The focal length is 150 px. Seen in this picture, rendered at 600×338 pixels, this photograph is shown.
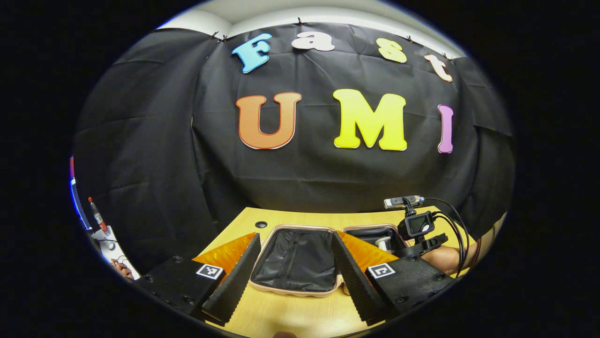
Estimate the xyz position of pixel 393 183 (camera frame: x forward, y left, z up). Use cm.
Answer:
(58.3, -42.9, -6.6)

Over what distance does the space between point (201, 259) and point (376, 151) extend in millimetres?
652

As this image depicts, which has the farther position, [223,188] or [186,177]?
[223,188]

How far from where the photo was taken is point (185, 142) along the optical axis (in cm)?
54.7

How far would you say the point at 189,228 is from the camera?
53.8 cm

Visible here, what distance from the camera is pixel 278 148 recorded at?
62.2cm

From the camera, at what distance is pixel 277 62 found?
0.514m

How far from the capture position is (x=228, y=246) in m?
0.102

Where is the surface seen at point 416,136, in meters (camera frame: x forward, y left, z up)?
(0.509, -0.534, 0.176)

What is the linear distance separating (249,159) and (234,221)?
0.319 meters

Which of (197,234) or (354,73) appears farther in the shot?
(197,234)

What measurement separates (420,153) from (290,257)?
0.717 m

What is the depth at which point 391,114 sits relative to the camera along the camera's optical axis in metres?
0.509

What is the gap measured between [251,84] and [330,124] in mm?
429

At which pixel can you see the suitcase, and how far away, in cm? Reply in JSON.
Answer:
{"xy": [295, 258], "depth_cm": 35.0}

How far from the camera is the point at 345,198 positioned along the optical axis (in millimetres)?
639

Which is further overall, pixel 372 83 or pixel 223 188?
pixel 223 188

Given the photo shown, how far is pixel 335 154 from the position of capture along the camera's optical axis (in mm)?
596
